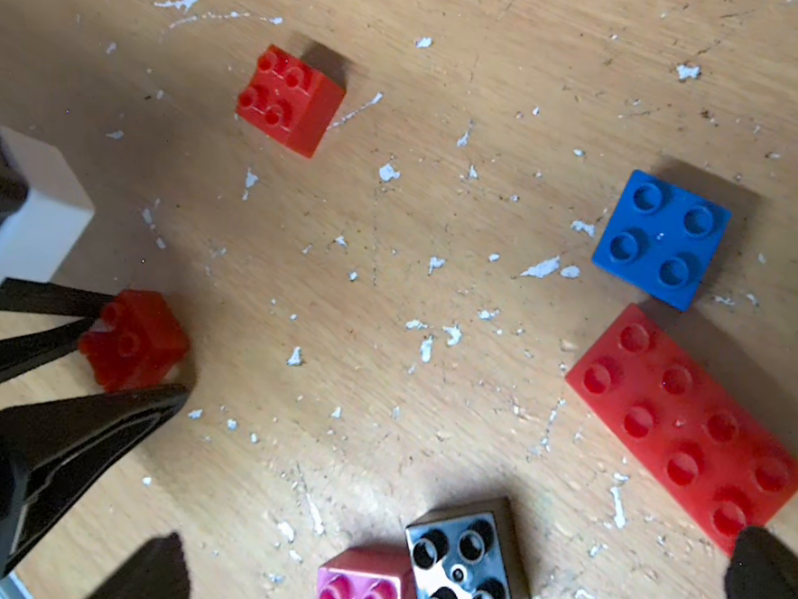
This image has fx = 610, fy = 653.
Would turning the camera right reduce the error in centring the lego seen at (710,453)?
Yes
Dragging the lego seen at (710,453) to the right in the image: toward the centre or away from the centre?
Away from the centre
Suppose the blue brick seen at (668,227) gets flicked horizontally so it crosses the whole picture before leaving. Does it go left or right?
Left
